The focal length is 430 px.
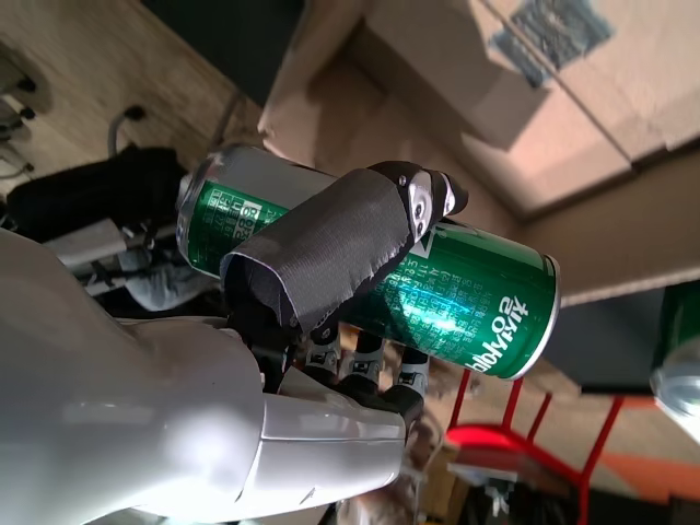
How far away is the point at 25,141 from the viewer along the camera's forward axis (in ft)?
9.05

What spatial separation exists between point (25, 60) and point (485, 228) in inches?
96.52

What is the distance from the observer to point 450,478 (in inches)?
130.39

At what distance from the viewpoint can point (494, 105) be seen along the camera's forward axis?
0.852ft

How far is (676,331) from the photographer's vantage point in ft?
0.62

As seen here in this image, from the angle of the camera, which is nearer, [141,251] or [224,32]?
[224,32]

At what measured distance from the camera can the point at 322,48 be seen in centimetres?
23.3

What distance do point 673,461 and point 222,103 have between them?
2.43 metres

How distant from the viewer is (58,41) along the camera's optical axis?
5.588 ft

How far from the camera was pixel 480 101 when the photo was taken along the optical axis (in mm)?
262

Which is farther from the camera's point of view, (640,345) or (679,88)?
(640,345)

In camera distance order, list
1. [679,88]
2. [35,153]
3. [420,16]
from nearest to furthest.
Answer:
[679,88], [420,16], [35,153]

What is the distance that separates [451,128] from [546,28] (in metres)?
0.09

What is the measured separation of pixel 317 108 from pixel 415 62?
0.07 metres

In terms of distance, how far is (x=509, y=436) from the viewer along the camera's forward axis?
4.777ft

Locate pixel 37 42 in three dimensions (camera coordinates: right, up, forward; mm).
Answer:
(-1317, 930, 1774)

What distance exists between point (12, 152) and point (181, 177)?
2654 millimetres

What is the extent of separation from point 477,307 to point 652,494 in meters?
2.94

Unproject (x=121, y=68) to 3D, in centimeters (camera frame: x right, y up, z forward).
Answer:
(-90.3, 76.7, 165.6)

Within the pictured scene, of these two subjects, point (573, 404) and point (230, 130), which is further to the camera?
point (573, 404)

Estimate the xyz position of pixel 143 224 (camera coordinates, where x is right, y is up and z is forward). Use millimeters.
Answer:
(-642, 124, 1307)

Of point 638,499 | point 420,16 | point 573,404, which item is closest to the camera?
point 420,16

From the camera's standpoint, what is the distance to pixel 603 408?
1.85 metres
